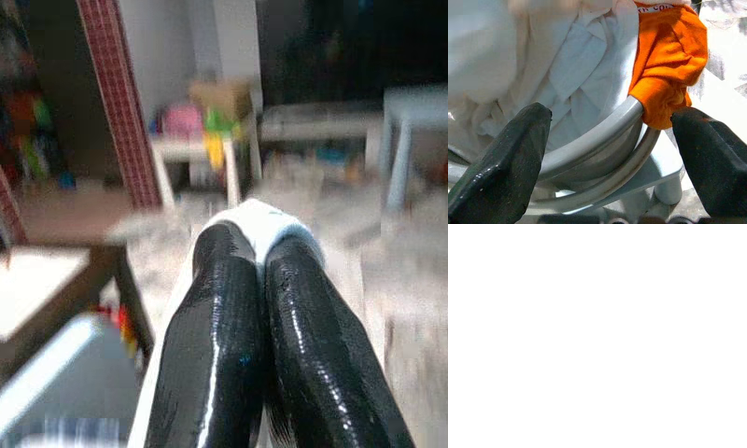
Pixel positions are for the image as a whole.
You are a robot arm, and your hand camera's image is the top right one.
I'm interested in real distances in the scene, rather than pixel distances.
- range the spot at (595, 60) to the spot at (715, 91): 77.6 cm.
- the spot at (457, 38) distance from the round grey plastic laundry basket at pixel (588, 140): 12.7 cm.
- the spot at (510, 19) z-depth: 14.9 cm.
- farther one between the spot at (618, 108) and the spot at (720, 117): The spot at (720, 117).
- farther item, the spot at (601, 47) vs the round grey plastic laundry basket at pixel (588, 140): The spot at (601, 47).
